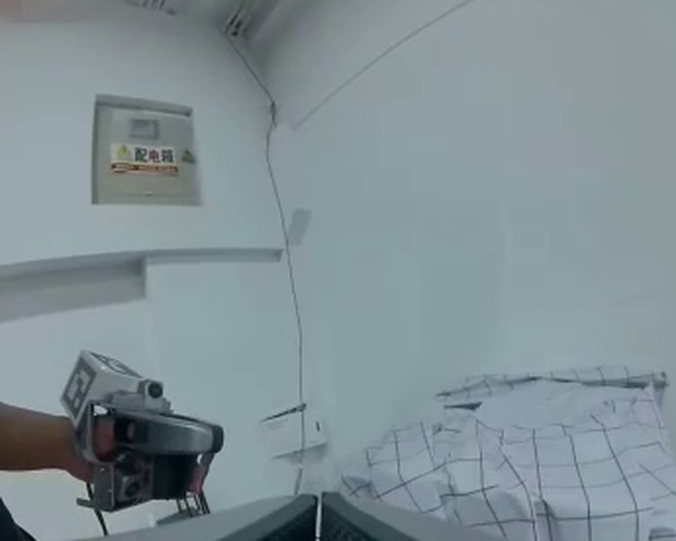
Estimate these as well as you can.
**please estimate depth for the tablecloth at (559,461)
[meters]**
0.367 m.

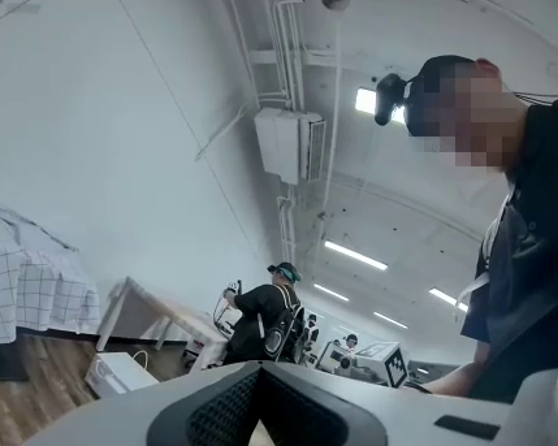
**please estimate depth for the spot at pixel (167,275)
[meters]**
1.907 m.

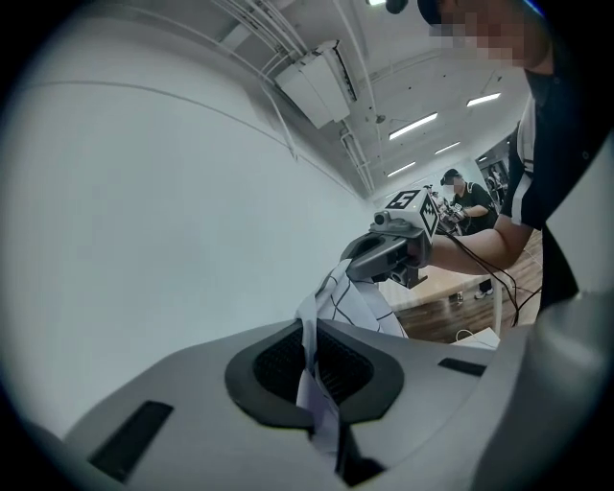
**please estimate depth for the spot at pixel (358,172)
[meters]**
3.301 m.

